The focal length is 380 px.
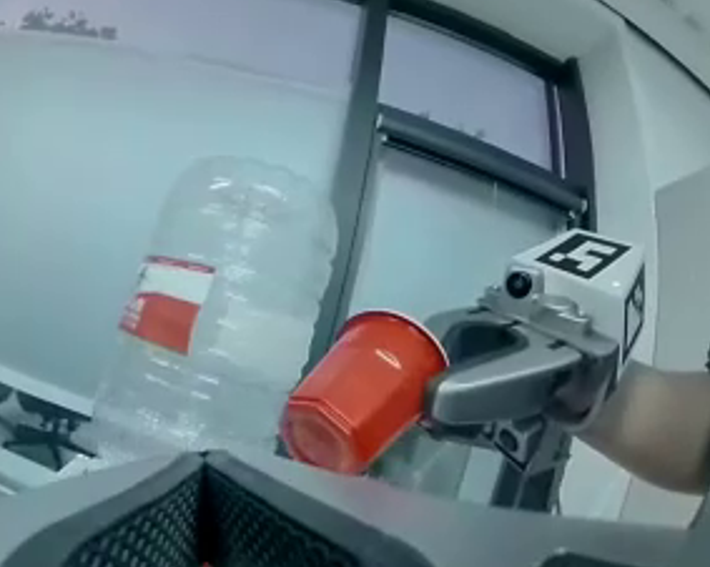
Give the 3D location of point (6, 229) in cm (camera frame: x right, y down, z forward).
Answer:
(-102.1, -17.1, 80.5)

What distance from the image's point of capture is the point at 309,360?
3.195ft

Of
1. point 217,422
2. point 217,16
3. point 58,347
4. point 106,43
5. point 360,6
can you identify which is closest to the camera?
point 217,422

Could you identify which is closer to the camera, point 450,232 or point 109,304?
point 109,304

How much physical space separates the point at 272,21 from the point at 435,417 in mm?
1480

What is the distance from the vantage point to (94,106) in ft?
3.134

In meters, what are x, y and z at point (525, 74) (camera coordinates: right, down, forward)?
(0.768, -0.845, 1.564)

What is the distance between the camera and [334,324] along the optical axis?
103.9 centimetres

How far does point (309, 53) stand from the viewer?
4.073 ft

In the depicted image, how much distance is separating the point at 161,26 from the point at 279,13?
44.2cm

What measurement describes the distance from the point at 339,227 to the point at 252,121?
17.63 inches

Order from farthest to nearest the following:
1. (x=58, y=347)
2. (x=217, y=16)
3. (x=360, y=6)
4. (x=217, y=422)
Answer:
1. (x=360, y=6)
2. (x=217, y=16)
3. (x=58, y=347)
4. (x=217, y=422)

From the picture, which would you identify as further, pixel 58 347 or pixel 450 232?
pixel 450 232

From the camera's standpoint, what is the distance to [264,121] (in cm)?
113.6

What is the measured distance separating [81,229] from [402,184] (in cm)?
100.7

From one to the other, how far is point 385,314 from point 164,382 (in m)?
0.268

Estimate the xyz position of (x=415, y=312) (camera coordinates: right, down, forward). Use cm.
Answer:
(17.9, 8.5, 119.4)

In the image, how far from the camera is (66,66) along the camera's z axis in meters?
0.940

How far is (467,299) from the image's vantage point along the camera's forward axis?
1.266 m

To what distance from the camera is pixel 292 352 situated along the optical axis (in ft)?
1.456

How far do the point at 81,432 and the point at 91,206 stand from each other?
27.06 inches

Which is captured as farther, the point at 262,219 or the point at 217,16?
the point at 217,16

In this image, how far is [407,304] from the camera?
1.190 metres
